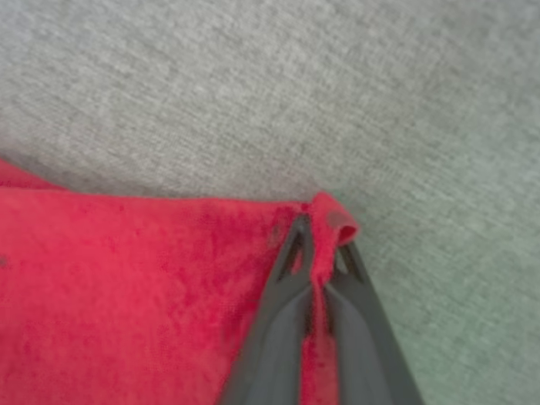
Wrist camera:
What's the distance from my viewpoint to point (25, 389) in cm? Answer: 11.2 cm
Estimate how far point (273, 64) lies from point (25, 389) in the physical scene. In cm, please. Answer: 11.3 cm
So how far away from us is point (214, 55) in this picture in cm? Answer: 8.6 cm
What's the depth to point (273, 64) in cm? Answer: 8.4 cm
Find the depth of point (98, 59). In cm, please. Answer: 9.0 cm
